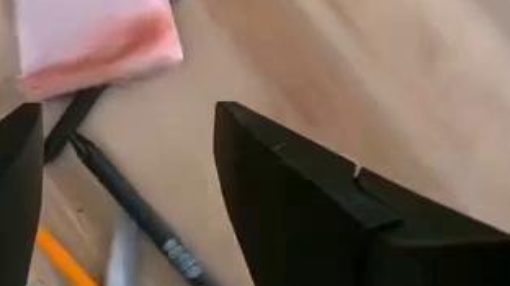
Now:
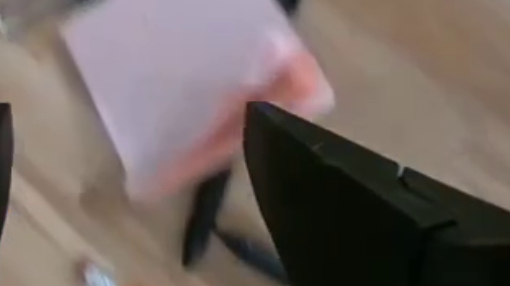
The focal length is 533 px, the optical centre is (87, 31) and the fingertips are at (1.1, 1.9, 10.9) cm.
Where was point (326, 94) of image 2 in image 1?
[178, 52]
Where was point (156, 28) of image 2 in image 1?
out of view
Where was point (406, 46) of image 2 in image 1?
[242, 36]
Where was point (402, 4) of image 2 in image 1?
[249, 9]
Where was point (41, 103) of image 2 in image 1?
out of view
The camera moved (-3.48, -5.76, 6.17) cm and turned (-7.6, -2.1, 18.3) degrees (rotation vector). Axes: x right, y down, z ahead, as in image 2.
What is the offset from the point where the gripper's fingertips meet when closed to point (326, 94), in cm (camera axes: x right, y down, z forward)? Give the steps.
Match in image 1: (178, 52)
Lens distortion: small
Without the rotation = (178, 52) rotated by (7.6, 2.1, -18.3) degrees = (189, -51)
Parallax in y = -51 − 94 = -145 px
Pixels from centre = -51 − 31 = -82 px
Depth = (focal length × move down − pixels from centre × move ahead) / parallax = (533 × (-5.76) − (-82) × 6.17) / (-145) = (-3070.08 − (-505.94)) / (-145) = -2564.14 / (-145) = 17.7 cm
Right of the camera = (x − centre x) × depth / focal length = (326 − 87) × 17.7 / 533 = 7.9 cm
Down from the camera = (y − centre y) × depth / focal length = (94 − 31) × 17.7 / 533 = 2.1 cm
Offset = (right, down, depth) − fingertips = (7.9, 2.1, 17.7) − (1.1, 1.9, 10.9) = (6.8, 0.2, 6.8) cm
Between the fingers? no
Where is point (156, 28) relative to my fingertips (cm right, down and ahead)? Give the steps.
Match in image 1: out of view, so can't triangulate
Depth by eye ≈ 20.5 cm
Right of the camera = (x − centre x) × depth / focal length = (156 − 87) × 20.5 / 533 = 2.7 cm
Down from the camera = (y − centre y) × depth / focal length = (28 − 31) × 20.5 / 533 = -0.1 cm
Offset = (right, down, depth) − fingertips = (2.7, -0.1, 20.5) − (1.1, 1.9, 10.9) = (1.6, -2.0, 9.6) cm
Between the fingers? no
